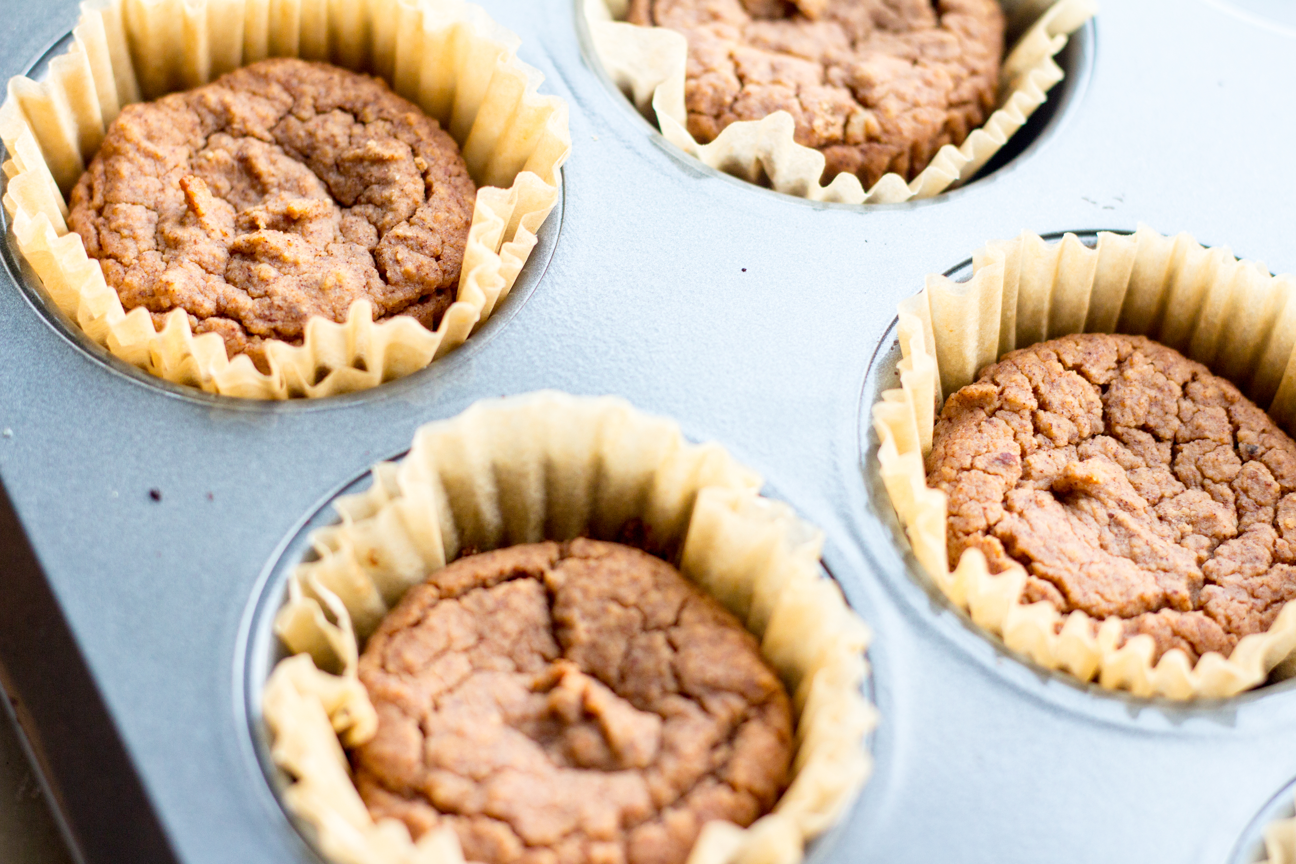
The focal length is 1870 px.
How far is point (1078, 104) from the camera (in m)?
0.288
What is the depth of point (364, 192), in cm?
26.6
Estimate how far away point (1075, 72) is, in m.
0.293
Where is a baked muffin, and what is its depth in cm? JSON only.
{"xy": [279, 206], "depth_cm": 26.0}
